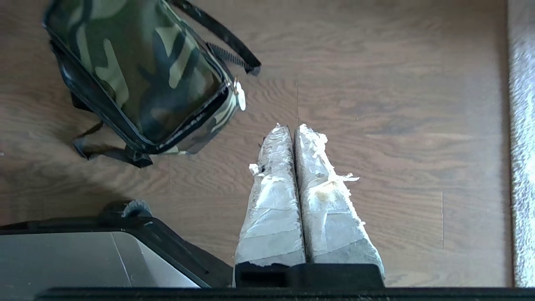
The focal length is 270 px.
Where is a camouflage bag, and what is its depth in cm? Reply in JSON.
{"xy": [147, 76], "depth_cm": 44.5}
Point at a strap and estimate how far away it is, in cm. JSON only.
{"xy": [194, 11], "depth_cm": 60.7}
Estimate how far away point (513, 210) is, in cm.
58.5
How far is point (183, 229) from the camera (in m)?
0.628
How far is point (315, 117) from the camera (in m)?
0.605
